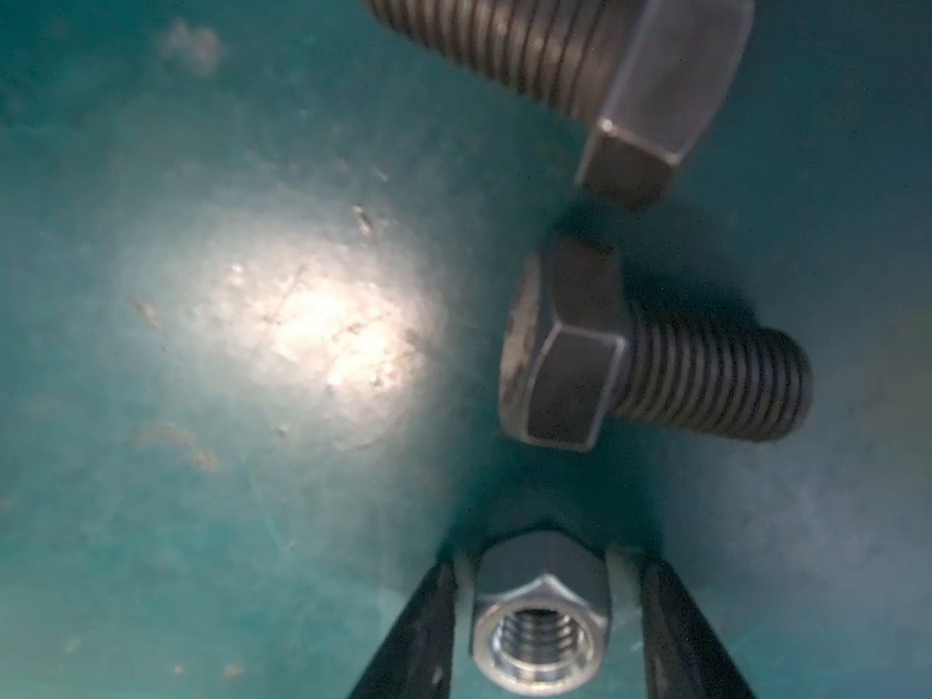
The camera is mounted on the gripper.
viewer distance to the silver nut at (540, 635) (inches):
3.6
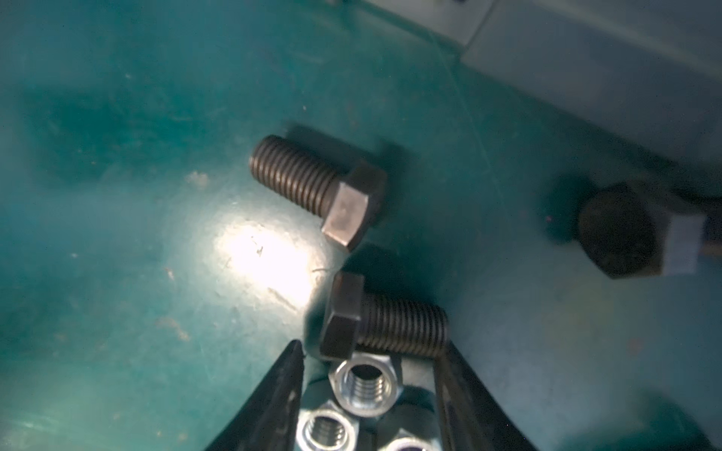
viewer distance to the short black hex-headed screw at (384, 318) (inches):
3.1
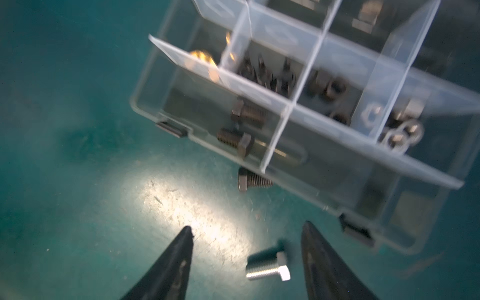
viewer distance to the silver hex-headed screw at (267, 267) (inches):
7.5
